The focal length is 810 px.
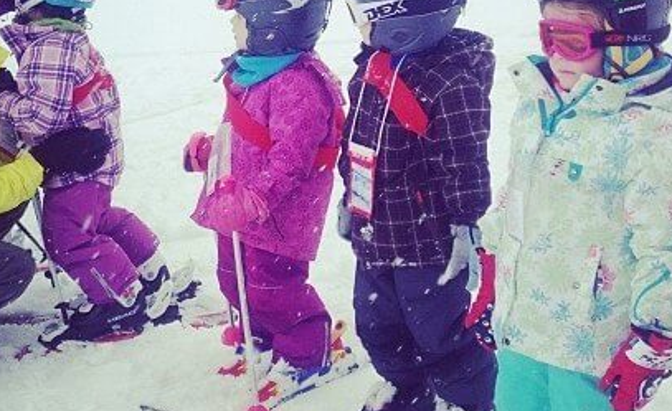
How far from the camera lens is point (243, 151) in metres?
3.64

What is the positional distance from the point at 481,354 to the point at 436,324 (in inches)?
12.5

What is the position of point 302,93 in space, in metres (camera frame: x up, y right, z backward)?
(0.47, -0.14, -3.46)

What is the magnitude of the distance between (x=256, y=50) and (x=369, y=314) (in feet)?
4.07

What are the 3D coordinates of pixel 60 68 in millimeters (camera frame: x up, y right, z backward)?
(678, -1366, -4058)

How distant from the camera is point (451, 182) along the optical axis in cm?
305

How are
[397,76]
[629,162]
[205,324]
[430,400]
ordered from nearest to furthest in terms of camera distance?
1. [629,162]
2. [397,76]
3. [430,400]
4. [205,324]

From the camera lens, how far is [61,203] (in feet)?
14.4

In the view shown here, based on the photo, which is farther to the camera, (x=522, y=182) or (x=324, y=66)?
(x=324, y=66)

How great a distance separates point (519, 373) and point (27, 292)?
349 centimetres

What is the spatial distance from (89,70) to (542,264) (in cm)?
268

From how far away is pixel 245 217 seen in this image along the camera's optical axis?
3.44m

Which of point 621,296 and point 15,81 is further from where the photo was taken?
point 15,81

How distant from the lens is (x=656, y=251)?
2.24m

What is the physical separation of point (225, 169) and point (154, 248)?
4.81ft

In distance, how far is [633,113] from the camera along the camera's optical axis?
231cm

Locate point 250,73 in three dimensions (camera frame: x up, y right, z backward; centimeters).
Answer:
(57, -37, -356)

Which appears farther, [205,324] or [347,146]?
[205,324]

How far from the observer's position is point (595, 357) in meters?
2.48

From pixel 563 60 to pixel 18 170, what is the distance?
2.80 m

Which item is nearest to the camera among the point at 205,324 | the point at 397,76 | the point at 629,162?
the point at 629,162

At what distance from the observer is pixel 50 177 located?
435 centimetres

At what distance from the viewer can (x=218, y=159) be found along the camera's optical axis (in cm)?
359
